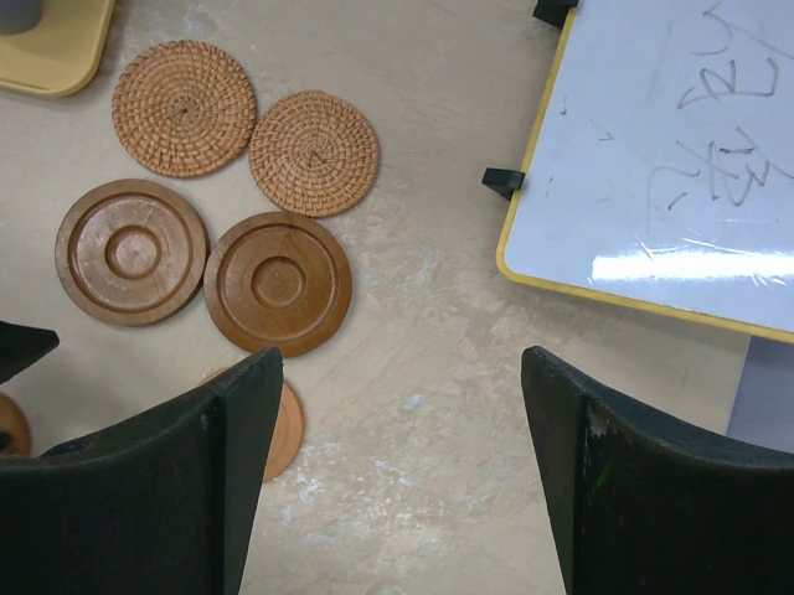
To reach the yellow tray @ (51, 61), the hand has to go left.
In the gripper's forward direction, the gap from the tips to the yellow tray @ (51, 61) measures 29.4 cm.
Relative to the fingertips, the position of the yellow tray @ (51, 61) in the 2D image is higher.
